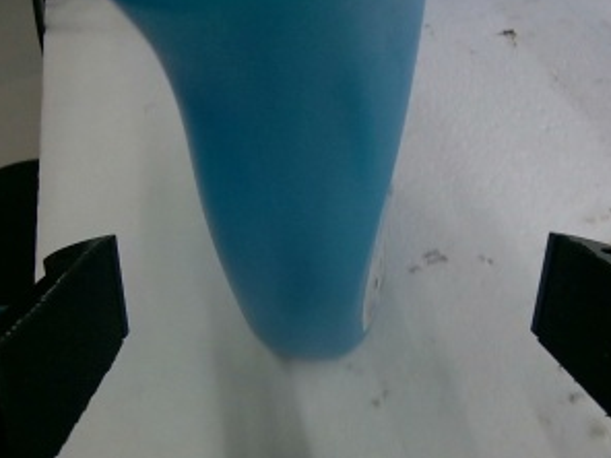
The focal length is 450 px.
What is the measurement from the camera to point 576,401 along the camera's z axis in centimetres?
15.2

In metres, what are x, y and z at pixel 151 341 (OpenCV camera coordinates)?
(-0.060, 0.044, 0.172)

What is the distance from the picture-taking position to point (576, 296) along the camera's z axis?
0.293ft

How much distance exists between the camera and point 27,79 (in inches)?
49.78

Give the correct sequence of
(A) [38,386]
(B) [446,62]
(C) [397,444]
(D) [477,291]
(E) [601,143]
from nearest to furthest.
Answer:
(A) [38,386] → (C) [397,444] → (D) [477,291] → (E) [601,143] → (B) [446,62]

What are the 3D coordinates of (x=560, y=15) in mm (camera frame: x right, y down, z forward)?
(139, -117, 250)

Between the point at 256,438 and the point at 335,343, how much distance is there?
0.042m

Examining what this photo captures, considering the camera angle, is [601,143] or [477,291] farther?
[601,143]

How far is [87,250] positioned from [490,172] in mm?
172

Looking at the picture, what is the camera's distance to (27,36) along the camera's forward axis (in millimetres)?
1370

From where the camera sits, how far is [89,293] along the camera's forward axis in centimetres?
8.3

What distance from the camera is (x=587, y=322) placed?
87 mm

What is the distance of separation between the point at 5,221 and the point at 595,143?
34.8 cm

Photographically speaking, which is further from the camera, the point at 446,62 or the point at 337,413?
the point at 446,62

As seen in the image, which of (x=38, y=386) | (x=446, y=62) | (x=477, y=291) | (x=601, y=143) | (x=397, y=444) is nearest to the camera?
(x=38, y=386)

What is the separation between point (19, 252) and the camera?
284mm

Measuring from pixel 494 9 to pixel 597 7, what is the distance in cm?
5.3

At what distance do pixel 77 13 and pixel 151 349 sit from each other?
9.65 inches

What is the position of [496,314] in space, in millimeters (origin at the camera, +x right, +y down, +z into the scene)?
(69, 31, 168)

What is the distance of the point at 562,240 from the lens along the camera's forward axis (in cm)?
9.3

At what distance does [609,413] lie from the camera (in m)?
0.082

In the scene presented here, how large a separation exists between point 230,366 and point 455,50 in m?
0.197
